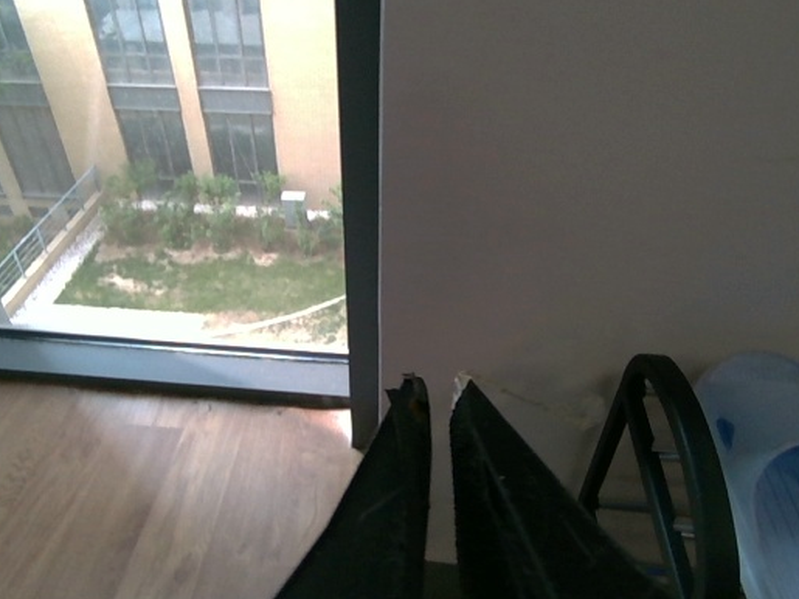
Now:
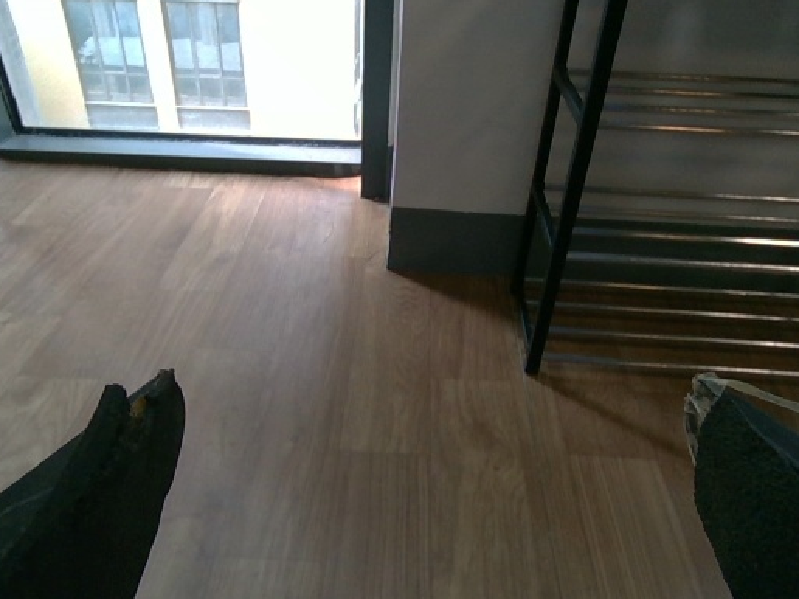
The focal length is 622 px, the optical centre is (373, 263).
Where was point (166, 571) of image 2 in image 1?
out of view
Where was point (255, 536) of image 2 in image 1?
out of view
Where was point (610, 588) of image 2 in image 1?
out of view
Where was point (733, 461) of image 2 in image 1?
on the gripper
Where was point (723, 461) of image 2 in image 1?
on the gripper
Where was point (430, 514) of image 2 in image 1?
out of view
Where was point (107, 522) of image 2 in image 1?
on the gripper
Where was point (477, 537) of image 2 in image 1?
out of view
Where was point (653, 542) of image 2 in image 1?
out of view
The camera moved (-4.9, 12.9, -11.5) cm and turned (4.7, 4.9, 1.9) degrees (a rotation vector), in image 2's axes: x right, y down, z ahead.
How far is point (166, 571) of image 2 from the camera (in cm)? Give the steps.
Match in image 1: out of view, so can't triangulate
Depth by eye: about 57.9 cm
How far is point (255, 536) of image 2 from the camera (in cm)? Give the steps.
Match in image 1: out of view, so can't triangulate
Depth by eye: about 61.1 cm
